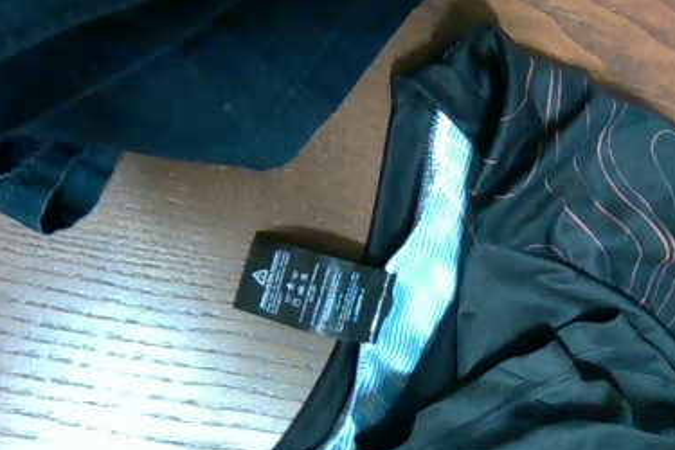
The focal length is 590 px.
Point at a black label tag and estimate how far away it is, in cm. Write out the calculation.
Pixel: (321, 294)
Opposite edges: (245, 268), (384, 313)
Size in the image = √((384 − 245)² + (313 − 268)²) = 146 px
Actual size ≈ 5.5 cm
Distance = focal length × actual size ÷ size in the image = 590 × 5.5 ÷ 146 = 22.2 cm
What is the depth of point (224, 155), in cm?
15.7
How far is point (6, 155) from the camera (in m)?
0.15
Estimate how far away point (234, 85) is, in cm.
14.6
